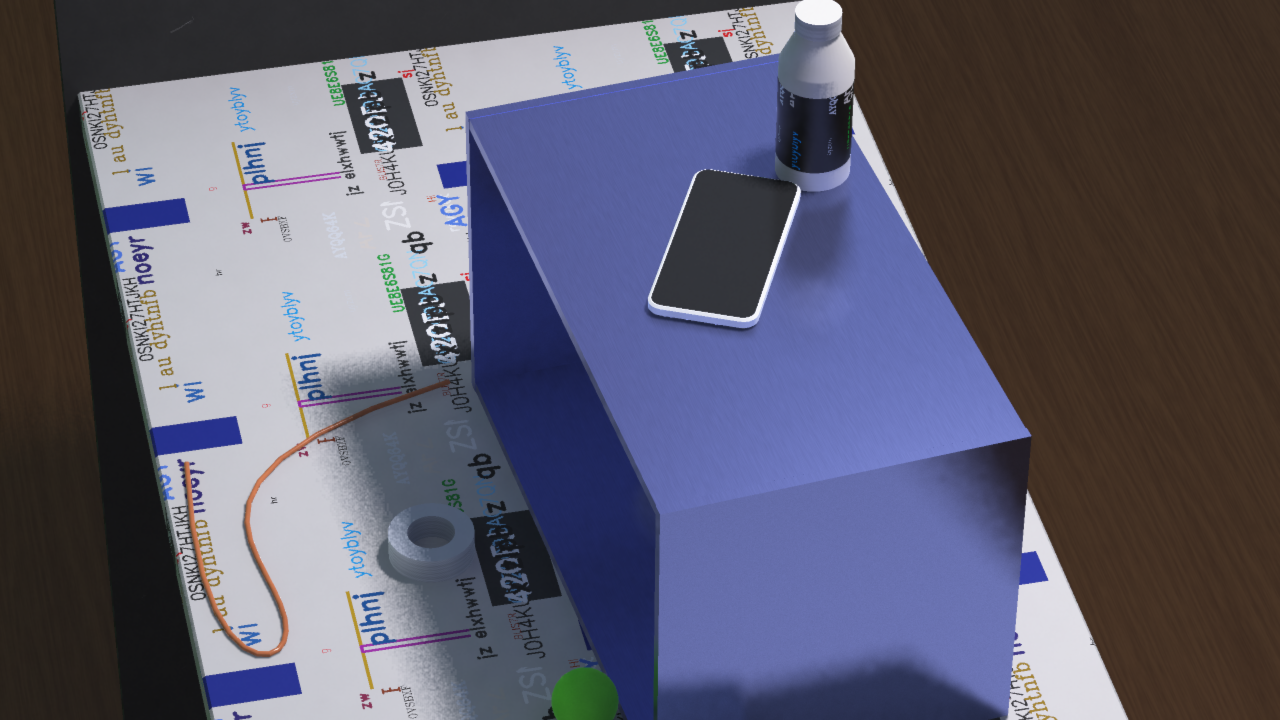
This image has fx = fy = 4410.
<question>From where the camera sits, does the bottle seen at (815, 100) lie nearer than pixel (1084, 543)? True or false?</question>
<answer>true</answer>
<question>please estimate depth for pixel (891, 429)
Report lengths in meters.</question>
<answer>2.69 m</answer>
<question>I need the depth offset of pixel (1130, 498) relative to pixel (819, 592), please. Report lengths in meters.</question>
<answer>1.38 m</answer>
<question>how far away is the ball seen at (585, 696) from pixel (1006, 696)
Report lengths in meters.</question>
<answer>0.27 m</answer>
<question>What's the range from the camera to pixel (883, 595) in meters?</question>
<answer>2.73 m</answer>
<question>How far is the ball seen at (585, 696) from me, looking through this camera in meters?</question>
<answer>2.79 m</answer>
<question>For the log: distance between the bottle seen at (815, 100) and pixel (1084, 543) in meters?</question>
<answer>1.30 m</answer>
